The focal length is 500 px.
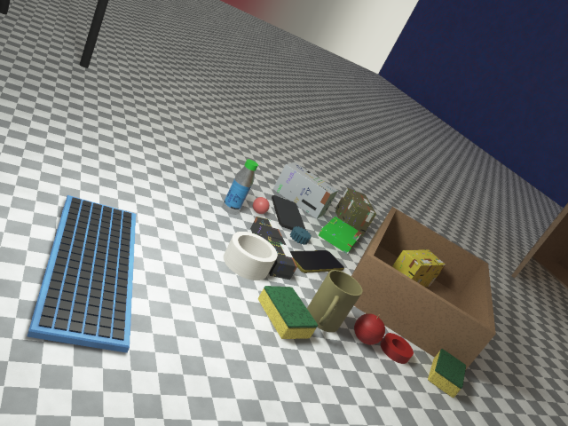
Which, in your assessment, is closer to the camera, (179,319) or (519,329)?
(179,319)

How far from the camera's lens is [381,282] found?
1.065m

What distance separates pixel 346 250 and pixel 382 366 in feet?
1.329

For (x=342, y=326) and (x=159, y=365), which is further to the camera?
(x=342, y=326)

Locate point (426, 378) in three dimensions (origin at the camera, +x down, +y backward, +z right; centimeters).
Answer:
(32.5, -98.9, 28.0)

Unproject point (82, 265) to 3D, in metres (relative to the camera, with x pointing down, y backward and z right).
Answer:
(0.083, -0.789, -0.316)

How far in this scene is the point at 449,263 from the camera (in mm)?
1397

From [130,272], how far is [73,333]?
0.576 feet

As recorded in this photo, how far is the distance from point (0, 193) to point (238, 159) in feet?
2.492

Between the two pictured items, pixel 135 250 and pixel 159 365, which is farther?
pixel 135 250

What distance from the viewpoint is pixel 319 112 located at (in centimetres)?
266.4

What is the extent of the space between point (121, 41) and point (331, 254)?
1.402 meters

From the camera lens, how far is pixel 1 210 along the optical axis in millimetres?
840

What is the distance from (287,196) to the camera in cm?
144.3

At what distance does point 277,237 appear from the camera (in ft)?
3.705

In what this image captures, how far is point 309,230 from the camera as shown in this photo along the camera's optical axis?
1.332m

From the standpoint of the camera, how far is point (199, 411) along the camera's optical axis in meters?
0.676
